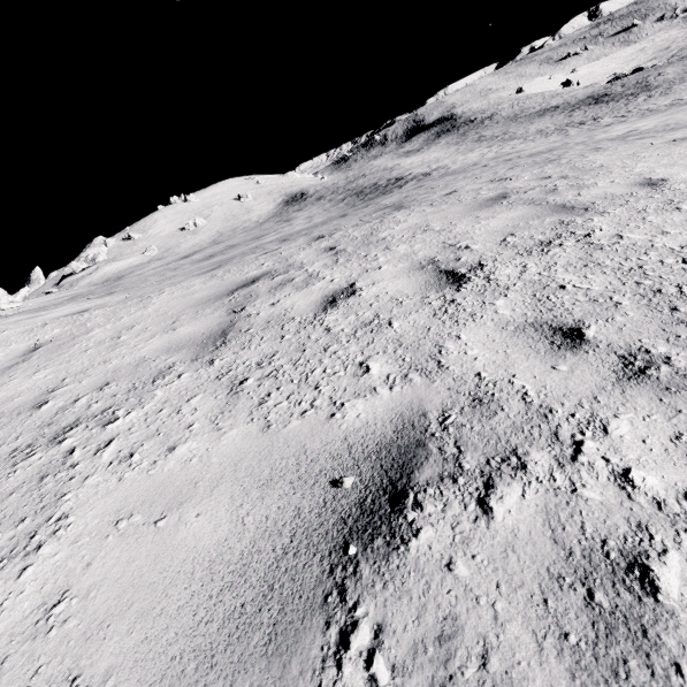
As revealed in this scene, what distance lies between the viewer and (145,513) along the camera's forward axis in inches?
65.1

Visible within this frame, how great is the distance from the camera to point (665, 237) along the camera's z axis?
9.34 ft

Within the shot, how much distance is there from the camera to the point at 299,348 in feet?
9.06

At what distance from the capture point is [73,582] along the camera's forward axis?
143 centimetres

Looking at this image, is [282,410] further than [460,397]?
Yes

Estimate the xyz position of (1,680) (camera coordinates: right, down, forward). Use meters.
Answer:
(-1.07, 1.05, 1.18)

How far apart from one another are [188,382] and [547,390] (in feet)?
7.64

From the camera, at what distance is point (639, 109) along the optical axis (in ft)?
128

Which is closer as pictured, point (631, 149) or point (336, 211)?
point (631, 149)

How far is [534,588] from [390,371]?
128 cm

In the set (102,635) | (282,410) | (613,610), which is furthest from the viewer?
(282,410)

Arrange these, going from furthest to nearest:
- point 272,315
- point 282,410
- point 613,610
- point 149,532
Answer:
1. point 272,315
2. point 282,410
3. point 149,532
4. point 613,610

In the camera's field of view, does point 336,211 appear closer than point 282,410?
No

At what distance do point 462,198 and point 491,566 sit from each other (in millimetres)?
6771

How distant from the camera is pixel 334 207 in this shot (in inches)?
2248

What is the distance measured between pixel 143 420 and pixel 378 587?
1.91m

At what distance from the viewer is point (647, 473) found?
1.21m

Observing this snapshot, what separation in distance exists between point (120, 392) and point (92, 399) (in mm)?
231

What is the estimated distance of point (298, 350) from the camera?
8.97 ft

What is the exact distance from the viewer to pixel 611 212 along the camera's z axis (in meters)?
3.76

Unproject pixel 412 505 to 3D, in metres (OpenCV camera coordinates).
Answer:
(0.25, 0.58, 1.34)

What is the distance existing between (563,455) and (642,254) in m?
2.18

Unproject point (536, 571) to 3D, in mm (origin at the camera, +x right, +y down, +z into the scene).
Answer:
(549, 645, 1051)
